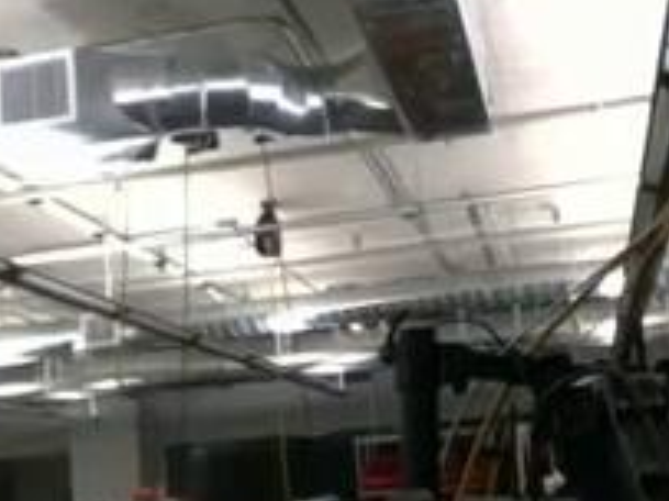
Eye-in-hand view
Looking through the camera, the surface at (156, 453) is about 5.5 metres away.
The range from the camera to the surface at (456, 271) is 5.8 metres.
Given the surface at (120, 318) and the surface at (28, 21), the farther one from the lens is the surface at (120, 318).
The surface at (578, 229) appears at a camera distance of 5.7 metres.
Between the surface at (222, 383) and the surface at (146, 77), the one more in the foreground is the surface at (146, 77).
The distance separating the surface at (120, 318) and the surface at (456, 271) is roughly 1.8 metres.
